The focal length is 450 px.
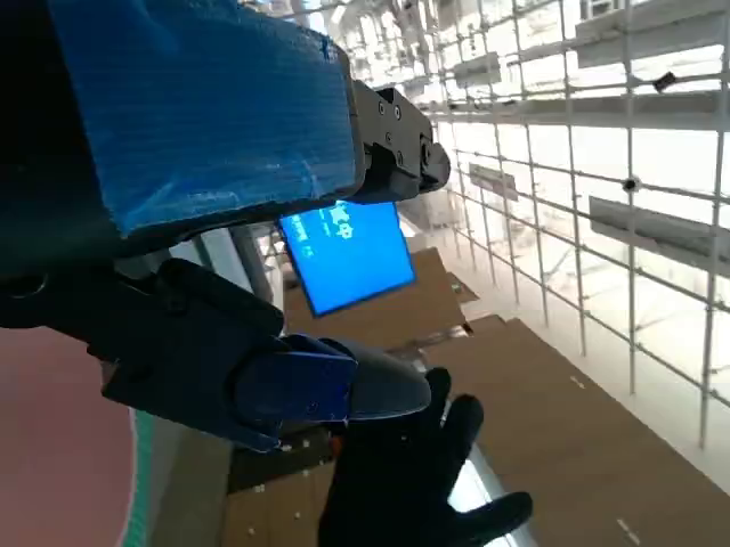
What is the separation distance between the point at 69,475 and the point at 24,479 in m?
0.022

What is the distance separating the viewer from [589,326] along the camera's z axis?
385.0 centimetres

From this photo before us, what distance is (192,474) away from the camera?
2.292 meters

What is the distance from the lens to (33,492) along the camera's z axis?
25.3 centimetres

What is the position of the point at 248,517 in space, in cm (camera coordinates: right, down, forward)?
(-62.5, 130.9, 240.3)

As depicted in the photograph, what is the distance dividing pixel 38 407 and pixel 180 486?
2.192 meters

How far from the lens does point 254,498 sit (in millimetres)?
2510

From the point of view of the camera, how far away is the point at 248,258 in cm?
121.4

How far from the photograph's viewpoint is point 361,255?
1350 mm

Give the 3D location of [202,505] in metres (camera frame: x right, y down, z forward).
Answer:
(-0.834, 1.187, 2.296)

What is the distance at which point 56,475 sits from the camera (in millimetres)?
262

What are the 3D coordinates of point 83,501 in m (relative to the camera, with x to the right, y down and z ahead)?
(-0.161, 0.130, 0.255)

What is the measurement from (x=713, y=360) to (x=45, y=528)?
352.0 cm

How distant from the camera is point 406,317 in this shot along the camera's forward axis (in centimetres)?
396.1

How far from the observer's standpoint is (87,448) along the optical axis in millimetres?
277

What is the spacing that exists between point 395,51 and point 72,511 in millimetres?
5875

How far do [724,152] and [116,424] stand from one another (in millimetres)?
3060
